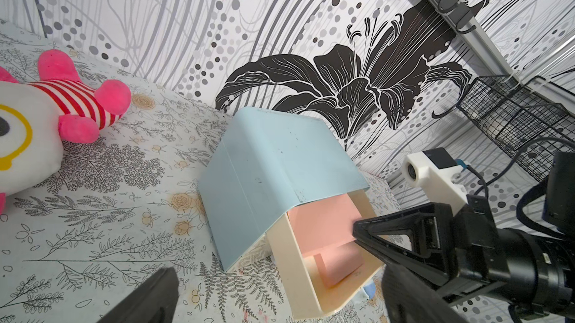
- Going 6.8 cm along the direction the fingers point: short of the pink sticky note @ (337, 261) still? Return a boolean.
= true
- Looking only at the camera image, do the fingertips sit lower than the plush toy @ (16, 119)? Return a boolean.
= true
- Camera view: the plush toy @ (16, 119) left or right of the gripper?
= left
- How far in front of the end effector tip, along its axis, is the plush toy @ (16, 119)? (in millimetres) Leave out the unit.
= 136
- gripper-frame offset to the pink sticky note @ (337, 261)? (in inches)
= 2.8 right, 5.5 down, 4.6 forward
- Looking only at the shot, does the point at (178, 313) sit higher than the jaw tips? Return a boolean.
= false
